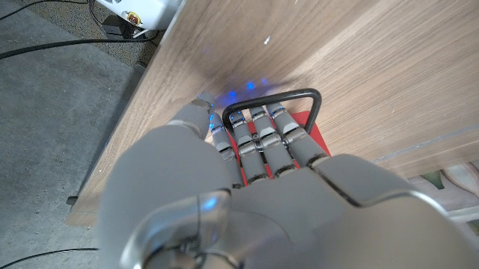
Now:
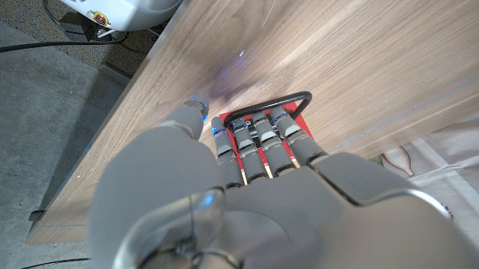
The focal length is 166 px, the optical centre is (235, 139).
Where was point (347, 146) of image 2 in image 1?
[395, 158]
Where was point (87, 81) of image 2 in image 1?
[124, 78]
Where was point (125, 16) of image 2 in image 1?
[155, 14]
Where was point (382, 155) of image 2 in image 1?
[440, 171]
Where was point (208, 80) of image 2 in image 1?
[225, 74]
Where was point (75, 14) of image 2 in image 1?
[115, 17]
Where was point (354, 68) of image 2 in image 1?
[421, 59]
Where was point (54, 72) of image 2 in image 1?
[96, 70]
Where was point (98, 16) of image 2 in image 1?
[131, 16]
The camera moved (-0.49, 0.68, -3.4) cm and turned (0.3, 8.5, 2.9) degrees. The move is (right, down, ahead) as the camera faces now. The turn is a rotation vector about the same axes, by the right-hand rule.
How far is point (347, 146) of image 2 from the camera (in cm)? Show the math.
In image 1: (395, 158)
Lens distortion: small
With the camera's turn undone = (395, 158) rotated by (-0.3, -8.5, -2.9) degrees = (354, 150)
Parallax in x = 354 - 347 = 7 px, too small to triangulate
Depth: about 47.9 cm
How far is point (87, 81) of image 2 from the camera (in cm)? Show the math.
In image 1: (124, 78)
Lens distortion: small, but non-square pixels can throw off triangulation
Depth: about 90.8 cm
